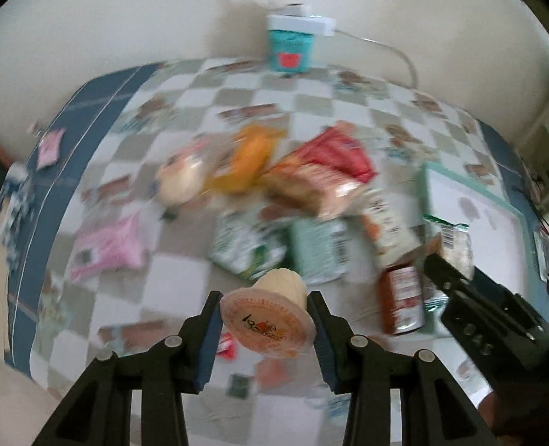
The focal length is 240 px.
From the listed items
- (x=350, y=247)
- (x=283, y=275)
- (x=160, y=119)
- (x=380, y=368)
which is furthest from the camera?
(x=160, y=119)

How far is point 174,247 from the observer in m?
0.235

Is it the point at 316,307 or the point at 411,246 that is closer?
the point at 316,307

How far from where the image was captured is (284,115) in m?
0.331

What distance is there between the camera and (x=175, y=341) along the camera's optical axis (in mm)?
71

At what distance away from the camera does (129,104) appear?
346mm

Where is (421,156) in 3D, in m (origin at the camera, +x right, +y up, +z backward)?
(0.240, 0.111, -0.319)

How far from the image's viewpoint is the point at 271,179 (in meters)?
0.250

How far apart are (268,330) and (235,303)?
20mm

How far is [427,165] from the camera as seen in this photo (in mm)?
270

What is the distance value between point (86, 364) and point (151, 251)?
0.537 feet

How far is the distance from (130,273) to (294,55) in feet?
1.444

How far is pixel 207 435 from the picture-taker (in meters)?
0.150

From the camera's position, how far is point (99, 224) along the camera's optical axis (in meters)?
0.241

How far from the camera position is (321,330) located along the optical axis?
0.284 ft

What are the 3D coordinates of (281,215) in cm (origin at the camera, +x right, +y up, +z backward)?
(0.8, 0.8, -25.8)

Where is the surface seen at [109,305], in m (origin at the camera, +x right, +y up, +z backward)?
(-0.181, -0.088, -0.200)

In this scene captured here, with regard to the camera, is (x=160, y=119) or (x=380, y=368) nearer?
(x=380, y=368)

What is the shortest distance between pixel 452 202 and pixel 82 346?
53.6cm

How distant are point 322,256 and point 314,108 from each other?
254mm

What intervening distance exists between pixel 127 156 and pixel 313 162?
0.261 meters

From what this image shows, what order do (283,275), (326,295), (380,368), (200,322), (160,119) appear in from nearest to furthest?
(380,368), (200,322), (283,275), (326,295), (160,119)

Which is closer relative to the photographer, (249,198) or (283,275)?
(283,275)
